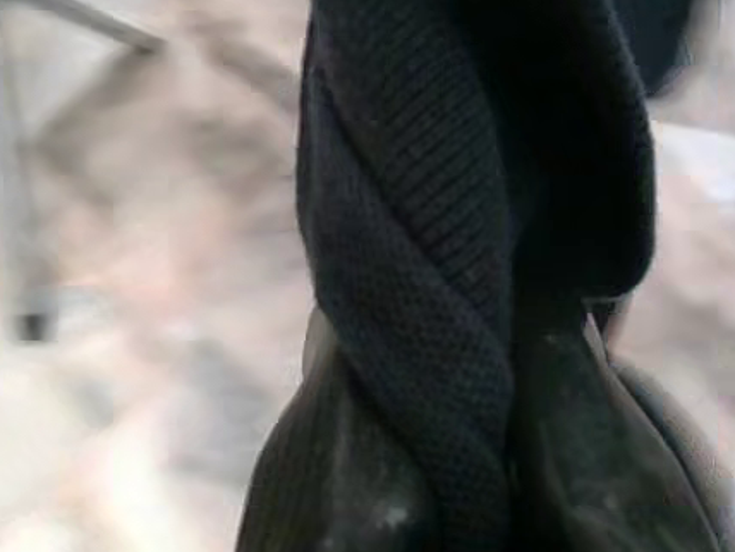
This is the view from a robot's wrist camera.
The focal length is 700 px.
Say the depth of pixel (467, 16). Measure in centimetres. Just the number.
6.1
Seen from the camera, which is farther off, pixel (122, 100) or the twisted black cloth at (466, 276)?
pixel (122, 100)
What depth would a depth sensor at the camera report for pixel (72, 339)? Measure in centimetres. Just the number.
77.4
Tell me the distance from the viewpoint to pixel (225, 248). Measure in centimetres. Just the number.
81.4
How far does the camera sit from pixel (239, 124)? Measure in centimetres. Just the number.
88.7
